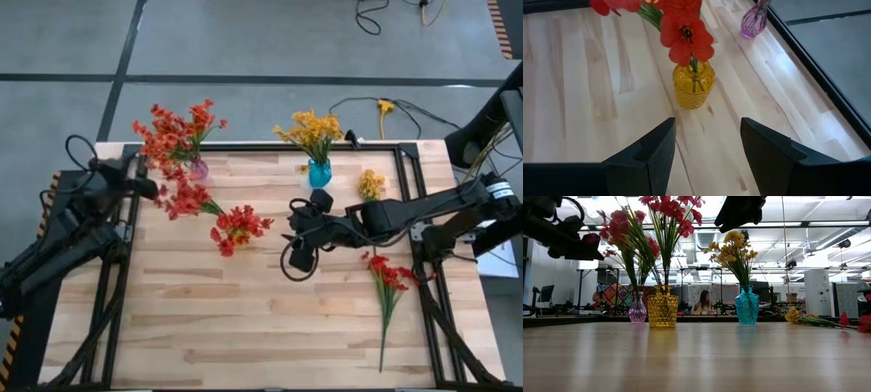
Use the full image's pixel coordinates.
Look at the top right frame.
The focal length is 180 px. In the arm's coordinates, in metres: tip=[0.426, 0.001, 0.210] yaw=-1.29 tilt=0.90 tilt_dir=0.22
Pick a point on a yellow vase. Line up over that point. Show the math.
Yellow vase: pixel (694, 84)
Going straight down, the gripper lands at: (693, 173)
Offset right in the picture ≈ -0.005 m
Offset up in the picture ≈ 0.121 m
Picture right, in the arm's axes = (cos(yaw), sin(yaw)) = (cos(-1.29), sin(-1.29)) = (0.277, -0.961)
Picture up, in the arm's axes = (-sin(yaw), cos(yaw)) = (0.961, 0.277)
Move = offset right × picture right + offset up × picture up = -0.005 × (0.277, -0.961) + 0.121 × (0.961, 0.277) = (0.115, 0.038) m
Target = tip + move = (0.426, 0.001) + (0.115, 0.038) = (0.541, 0.039) m
Distance to move = √(0.115² + 0.038²) = 0.121 m
Lined up before the move (within 0.02 m)? 0.121 ≥ 0.02, so no
